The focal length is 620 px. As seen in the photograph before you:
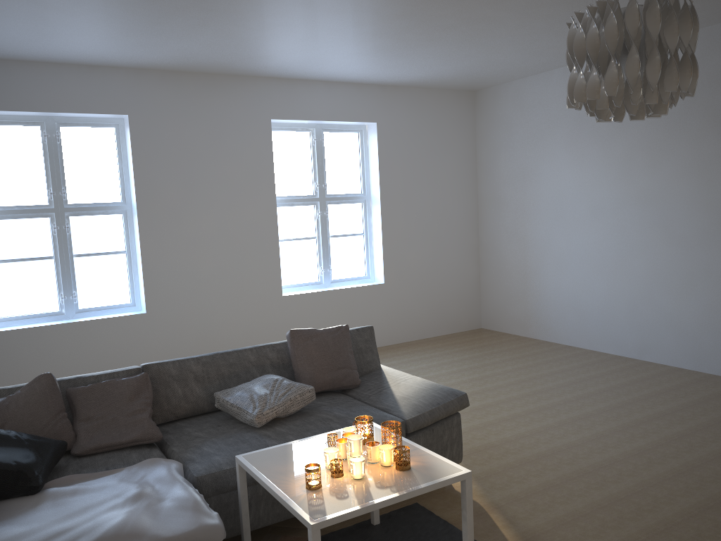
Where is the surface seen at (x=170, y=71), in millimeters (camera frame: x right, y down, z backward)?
(-1669, -1829, -5470)

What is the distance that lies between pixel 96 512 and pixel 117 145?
399 centimetres

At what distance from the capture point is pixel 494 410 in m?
4.55

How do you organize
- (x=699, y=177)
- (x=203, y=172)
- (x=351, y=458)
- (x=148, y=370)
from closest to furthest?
(x=351, y=458) < (x=148, y=370) < (x=699, y=177) < (x=203, y=172)

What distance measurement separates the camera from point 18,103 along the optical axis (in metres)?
4.90

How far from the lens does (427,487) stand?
88.3 inches

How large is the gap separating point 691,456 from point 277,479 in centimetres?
254

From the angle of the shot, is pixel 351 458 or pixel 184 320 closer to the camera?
pixel 351 458

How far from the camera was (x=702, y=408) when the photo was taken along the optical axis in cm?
435

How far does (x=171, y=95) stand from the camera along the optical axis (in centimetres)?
549

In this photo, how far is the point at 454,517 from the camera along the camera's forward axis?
302 centimetres

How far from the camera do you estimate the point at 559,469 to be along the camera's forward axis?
3.50 metres

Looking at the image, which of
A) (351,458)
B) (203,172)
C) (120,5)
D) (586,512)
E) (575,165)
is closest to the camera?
(351,458)

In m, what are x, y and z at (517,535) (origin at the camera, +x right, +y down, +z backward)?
(0.71, 1.16, -2.83)

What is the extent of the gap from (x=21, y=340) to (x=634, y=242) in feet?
17.4

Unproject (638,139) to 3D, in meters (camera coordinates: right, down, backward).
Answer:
(2.46, -1.24, -5.52)

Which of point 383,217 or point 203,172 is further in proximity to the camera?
point 383,217

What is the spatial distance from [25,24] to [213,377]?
103 inches

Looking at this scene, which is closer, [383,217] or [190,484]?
[190,484]

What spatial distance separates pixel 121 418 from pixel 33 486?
65 centimetres

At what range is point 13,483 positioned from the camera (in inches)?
95.6

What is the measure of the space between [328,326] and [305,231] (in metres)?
1.02

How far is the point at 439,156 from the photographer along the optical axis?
7.05 m
